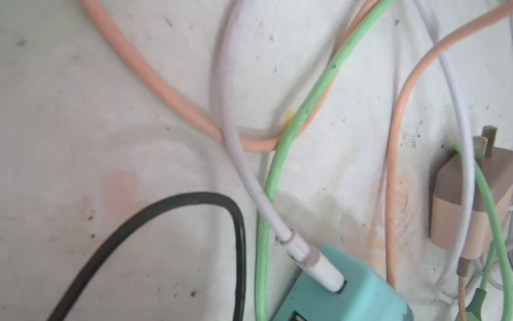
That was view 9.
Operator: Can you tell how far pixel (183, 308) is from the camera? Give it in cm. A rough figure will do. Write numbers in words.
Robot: ten centimetres
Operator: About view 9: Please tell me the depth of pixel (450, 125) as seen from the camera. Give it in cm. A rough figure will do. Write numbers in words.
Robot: twenty centimetres
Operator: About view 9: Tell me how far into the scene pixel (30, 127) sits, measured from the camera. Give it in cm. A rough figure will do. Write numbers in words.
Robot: seven centimetres
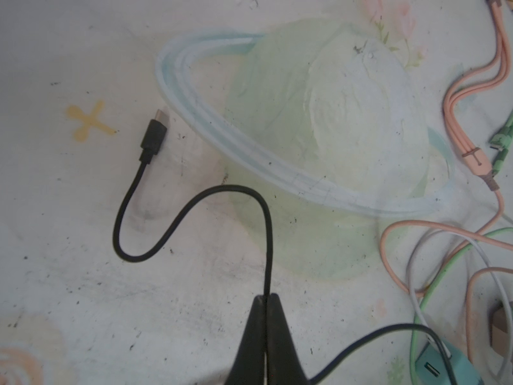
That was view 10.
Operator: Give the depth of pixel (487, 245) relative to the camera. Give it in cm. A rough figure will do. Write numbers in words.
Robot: twenty-three centimetres
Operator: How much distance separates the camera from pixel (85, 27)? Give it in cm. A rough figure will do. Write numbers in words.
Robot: twelve centimetres
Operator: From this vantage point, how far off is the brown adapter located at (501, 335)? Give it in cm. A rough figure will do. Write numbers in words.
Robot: twenty-two centimetres
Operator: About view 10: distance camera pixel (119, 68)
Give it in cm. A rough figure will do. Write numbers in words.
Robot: twelve centimetres
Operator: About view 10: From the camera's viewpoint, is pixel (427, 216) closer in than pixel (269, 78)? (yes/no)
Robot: no
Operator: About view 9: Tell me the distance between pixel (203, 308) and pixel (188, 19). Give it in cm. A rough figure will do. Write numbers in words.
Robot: eight centimetres
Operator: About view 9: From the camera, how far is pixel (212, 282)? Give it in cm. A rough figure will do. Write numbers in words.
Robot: ten centimetres
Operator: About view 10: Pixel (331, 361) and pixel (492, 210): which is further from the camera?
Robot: pixel (492, 210)
